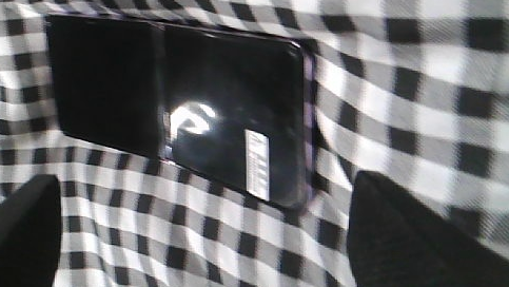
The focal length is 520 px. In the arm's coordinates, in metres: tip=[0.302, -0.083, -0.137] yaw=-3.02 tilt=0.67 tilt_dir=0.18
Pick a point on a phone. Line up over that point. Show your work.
Phone: at (180, 110)
Spot straight below the gripper: (354, 95)
Error right in the picture ≈ -0.082 m
Error up in the picture ≈ -0.033 m
Picture right, in the arm's axes = (cos(yaw), sin(yaw)) = (cos(-3.02), sin(-3.02)) = (-0.993, -0.121)
Picture up, in the arm's axes = (-sin(yaw), cos(yaw)) = (0.121, -0.993)
Move = error right × picture right + error up × picture up = -0.082 × (-0.993, -0.121) + (-0.033) × (0.121, -0.993) = (0.077, 0.043) m
New position = tip + move = (0.302, -0.083) + (0.077, 0.043) = (0.379, -0.040) m
Distance to move = √(0.077² + 0.043²) = 0.088 m
Lined up before moving (within 0.02 m)? 0.088 ≥ 0.02, so no
